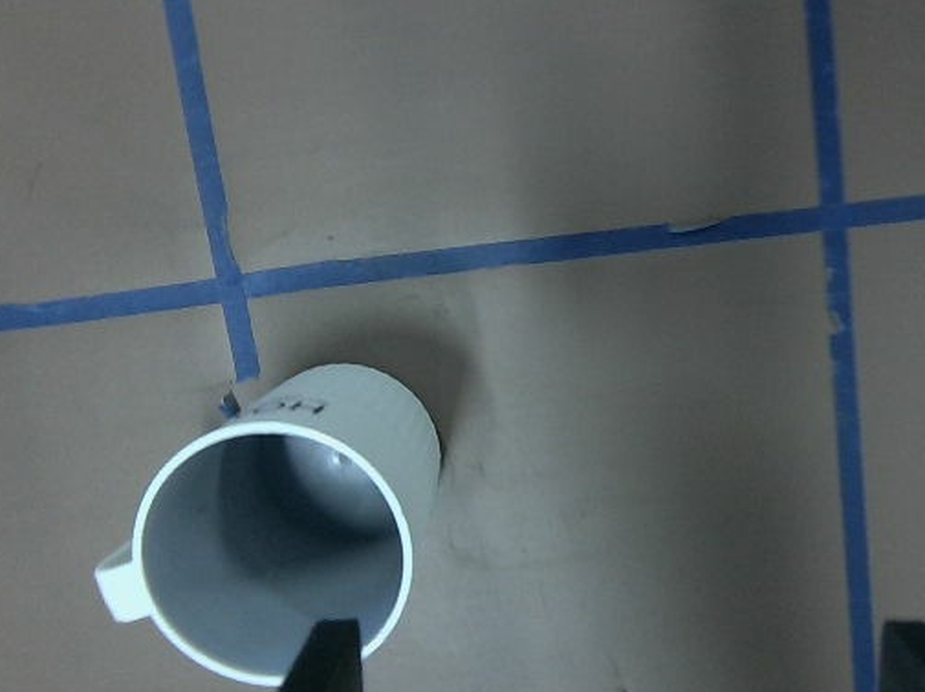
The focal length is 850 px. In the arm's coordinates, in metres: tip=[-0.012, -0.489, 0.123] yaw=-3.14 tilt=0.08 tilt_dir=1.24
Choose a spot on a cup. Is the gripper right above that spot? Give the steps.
Cup: pixel (281, 524)
Going straight down, the gripper lands at: (595, 428)
Error right in the image ≈ -0.109 m
Error up in the image ≈ -0.032 m
Image right, in the arm's axes = (cos(yaw), sin(yaw)) = (cos(-3.14), sin(-3.14)) = (-1.000, -0.002)
Image up, in the arm's axes = (-sin(yaw), cos(yaw)) = (0.002, -1.000)
Move = error right × image right + error up × image up = -0.109 × (-1.000, -0.002) + (-0.032) × (0.002, -1.000) = (0.109, 0.032) m
Goal = tip + move = (-0.012, -0.489) + (0.109, 0.032) = (0.097, -0.457) m
Distance to move = √(0.109² + 0.032²) = 0.114 m
Lined up (within 0.02 m)? 0.114 ≥ 0.02, so no
